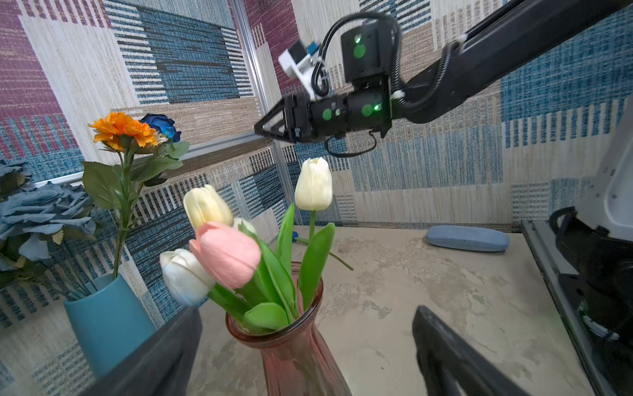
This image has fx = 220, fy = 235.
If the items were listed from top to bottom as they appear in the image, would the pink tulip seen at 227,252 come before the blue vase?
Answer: yes
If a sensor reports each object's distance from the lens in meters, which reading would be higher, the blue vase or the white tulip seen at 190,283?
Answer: the blue vase
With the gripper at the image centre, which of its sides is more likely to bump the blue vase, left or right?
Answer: left
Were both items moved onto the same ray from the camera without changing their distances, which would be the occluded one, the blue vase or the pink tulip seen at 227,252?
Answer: the blue vase
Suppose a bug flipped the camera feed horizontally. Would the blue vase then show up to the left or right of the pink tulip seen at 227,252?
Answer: right
